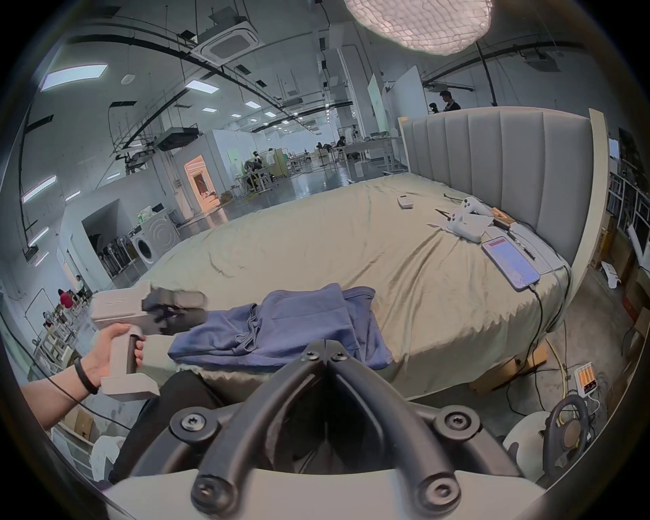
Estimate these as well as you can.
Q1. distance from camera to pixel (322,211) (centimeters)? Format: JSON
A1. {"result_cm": 85.4}

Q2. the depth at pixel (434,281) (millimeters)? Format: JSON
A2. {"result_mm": 337}

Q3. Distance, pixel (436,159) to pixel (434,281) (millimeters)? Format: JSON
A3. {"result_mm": 749}

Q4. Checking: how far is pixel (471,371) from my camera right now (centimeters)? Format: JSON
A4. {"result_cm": 24.8}

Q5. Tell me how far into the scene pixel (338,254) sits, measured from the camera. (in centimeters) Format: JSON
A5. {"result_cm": 50.9}

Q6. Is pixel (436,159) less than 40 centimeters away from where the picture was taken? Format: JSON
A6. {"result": false}

